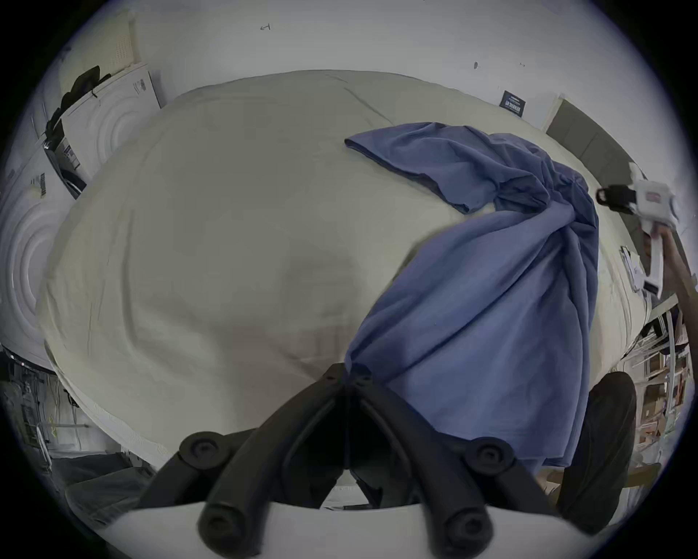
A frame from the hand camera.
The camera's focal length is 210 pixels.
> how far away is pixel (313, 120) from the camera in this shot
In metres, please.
It's about 0.232 m away.
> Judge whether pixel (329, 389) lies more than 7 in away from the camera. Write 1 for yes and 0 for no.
0
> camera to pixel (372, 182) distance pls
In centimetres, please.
Roughly 17.5 cm from the viewpoint.
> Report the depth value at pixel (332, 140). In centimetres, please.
It's about 20.5 cm away.
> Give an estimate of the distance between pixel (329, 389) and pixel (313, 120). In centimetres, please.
approx 31.5 cm
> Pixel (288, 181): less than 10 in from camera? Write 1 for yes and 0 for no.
1
